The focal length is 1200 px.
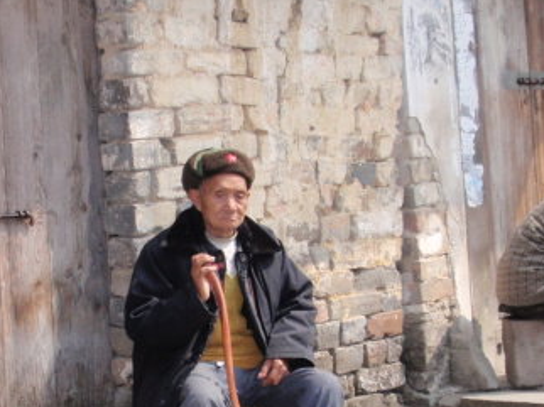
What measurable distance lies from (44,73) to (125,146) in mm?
437

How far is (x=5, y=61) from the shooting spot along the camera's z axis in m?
4.74

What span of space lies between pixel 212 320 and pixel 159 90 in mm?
1165

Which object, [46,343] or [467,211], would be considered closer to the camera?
[46,343]

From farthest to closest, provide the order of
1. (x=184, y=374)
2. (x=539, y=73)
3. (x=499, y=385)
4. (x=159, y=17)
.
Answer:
(x=539, y=73), (x=499, y=385), (x=159, y=17), (x=184, y=374)

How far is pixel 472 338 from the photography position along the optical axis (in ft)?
20.9

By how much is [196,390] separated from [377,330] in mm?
2072

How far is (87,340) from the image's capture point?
4.94 m

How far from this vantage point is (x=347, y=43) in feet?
19.6

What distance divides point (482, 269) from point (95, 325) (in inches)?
107

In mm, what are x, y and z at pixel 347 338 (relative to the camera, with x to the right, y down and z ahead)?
(363, 653, 5818)

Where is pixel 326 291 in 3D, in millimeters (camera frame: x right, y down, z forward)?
(261, 420, 5756)

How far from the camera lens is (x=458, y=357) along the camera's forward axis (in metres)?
6.32

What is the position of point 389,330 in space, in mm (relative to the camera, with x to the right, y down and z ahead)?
(592, 640, 6095)

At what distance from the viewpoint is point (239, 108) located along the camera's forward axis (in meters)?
5.35

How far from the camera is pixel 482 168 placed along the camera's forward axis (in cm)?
695

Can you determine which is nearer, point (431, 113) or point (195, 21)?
point (195, 21)

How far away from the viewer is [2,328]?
468 centimetres

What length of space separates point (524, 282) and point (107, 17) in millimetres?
2543

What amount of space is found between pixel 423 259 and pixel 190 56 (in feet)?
5.95

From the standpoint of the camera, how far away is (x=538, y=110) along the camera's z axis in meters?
7.63

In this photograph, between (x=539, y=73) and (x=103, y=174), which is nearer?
(x=103, y=174)

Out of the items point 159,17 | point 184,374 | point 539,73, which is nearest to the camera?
point 184,374
